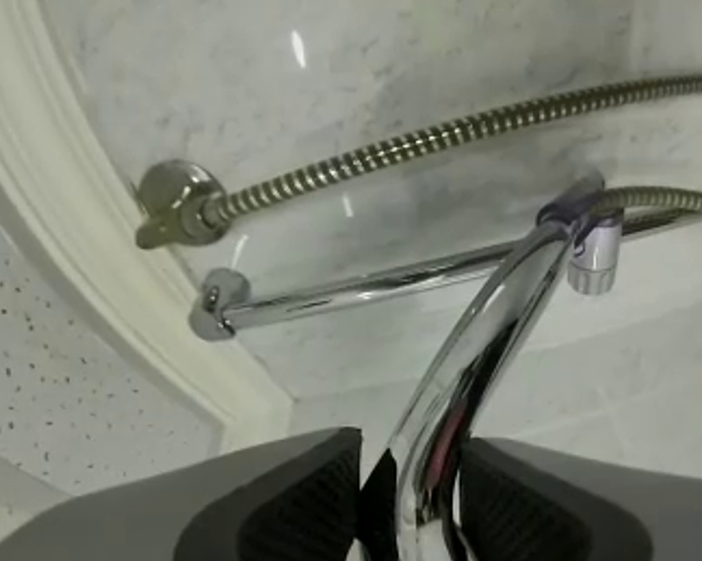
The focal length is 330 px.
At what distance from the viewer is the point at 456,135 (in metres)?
0.171

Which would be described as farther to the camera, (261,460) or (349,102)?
(349,102)

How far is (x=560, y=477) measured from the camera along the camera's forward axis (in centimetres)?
6.0

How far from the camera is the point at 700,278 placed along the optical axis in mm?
303

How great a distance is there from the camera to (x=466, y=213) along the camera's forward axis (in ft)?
0.833

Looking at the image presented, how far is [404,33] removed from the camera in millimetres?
169

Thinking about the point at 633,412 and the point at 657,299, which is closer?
the point at 633,412

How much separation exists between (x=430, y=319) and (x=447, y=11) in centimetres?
28.2

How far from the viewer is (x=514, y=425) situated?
1.101 feet

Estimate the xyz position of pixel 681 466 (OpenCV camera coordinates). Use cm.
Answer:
(34.6, 21.4, 22.0)

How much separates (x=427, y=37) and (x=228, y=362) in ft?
1.176

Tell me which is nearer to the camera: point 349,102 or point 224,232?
point 349,102

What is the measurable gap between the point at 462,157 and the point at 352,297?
0.441ft

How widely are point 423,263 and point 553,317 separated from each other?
225 mm

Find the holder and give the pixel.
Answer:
(590, 237)

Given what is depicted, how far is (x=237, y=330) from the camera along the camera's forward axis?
27.3 centimetres

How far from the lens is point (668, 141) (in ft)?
0.625

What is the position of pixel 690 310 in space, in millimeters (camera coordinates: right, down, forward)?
(499, 54, 332)
